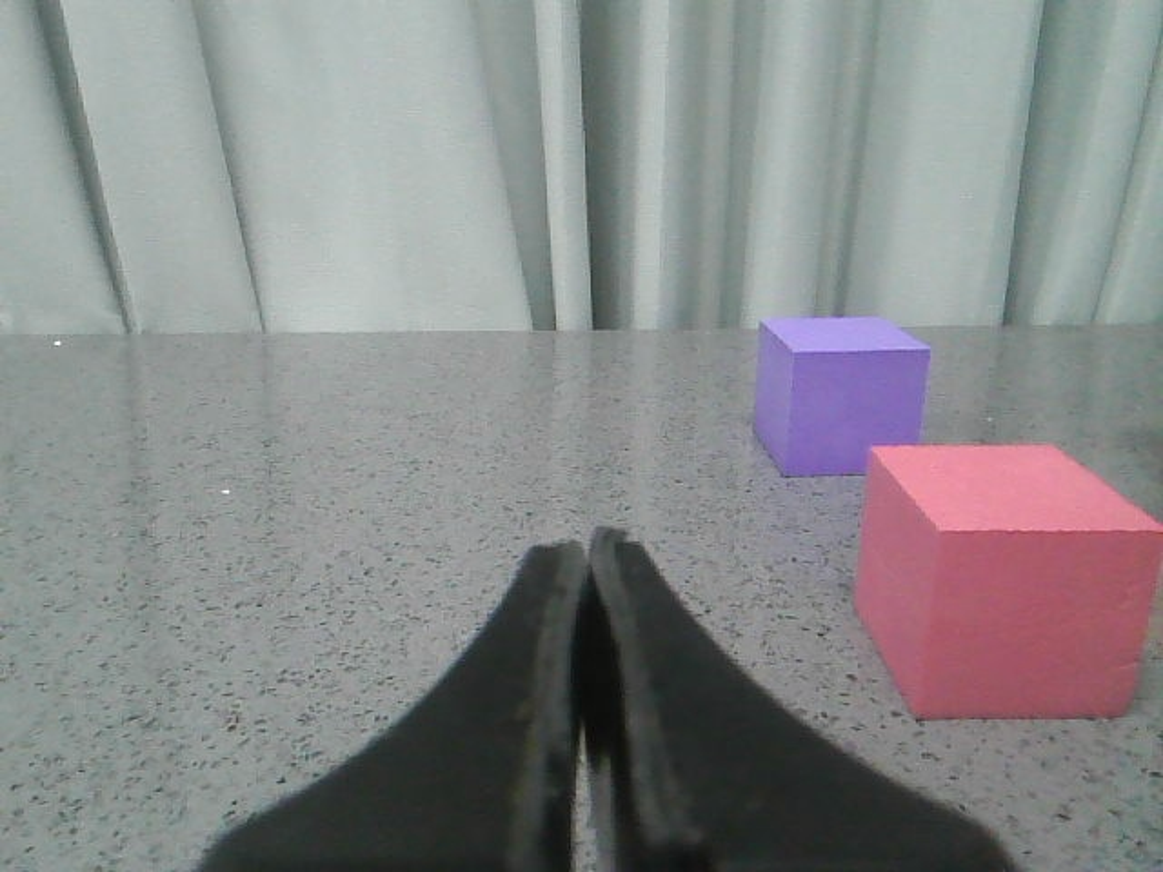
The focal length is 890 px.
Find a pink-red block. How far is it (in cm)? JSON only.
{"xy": [1007, 573], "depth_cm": 23.6}
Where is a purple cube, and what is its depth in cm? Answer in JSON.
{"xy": [838, 380], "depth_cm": 39.3}
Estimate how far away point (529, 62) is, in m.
0.621
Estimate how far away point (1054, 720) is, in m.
0.249
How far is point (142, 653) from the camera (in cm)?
28.3
